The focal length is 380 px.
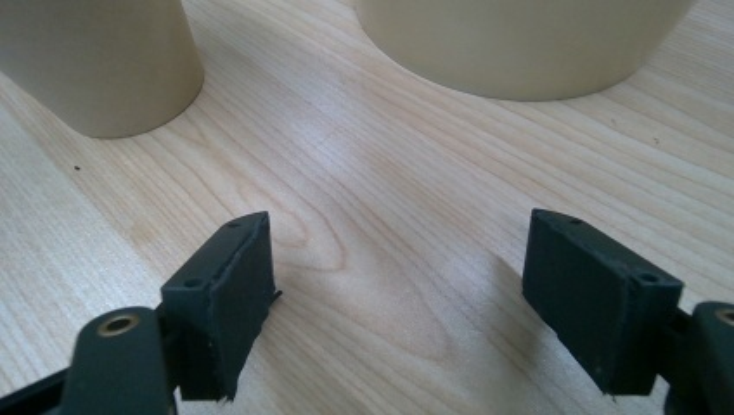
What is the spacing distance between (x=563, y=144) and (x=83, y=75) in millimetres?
151

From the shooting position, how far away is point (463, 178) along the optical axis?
12.3 cm

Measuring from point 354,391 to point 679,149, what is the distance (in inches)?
5.26

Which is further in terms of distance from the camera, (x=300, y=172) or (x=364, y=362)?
(x=300, y=172)

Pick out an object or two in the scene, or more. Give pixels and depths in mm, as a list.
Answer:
- cup (106,59): 106 mm

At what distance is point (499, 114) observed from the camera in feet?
0.448

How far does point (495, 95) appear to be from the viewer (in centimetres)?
13.9

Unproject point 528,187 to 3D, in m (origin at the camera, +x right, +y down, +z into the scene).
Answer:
(0.052, -0.006, 0.121)

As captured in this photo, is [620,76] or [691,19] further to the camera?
[691,19]

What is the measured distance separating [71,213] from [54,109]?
0.115 feet

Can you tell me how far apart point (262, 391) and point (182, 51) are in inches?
4.36

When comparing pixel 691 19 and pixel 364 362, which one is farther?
pixel 691 19

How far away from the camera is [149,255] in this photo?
4.30 inches

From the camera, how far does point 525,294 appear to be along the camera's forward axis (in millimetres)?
100

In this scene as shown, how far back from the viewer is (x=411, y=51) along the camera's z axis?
14.1 cm

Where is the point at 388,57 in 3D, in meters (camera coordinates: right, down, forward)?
(0.009, -0.061, 0.152)

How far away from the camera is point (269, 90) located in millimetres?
143

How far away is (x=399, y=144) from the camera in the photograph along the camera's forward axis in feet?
0.426
